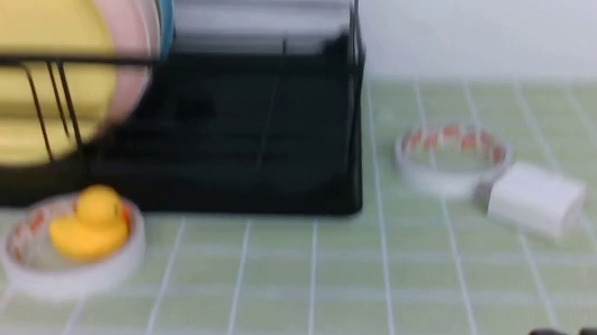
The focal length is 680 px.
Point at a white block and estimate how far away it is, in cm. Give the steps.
Location: (536, 199)
Edge pixels: (492, 185), (580, 213)
Apparent size = sqrt((580 - 492)**2 + (213 - 185)**2) = 92 px
Real size ~ 6.6 cm
Depth = focal length * real size / apparent size = 680 * 6.6 / 92 = 48.8 cm
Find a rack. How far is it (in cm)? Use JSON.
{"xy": [244, 126], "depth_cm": 59.6}
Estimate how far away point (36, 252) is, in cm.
46.2
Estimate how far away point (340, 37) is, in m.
0.708
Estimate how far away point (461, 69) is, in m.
0.712
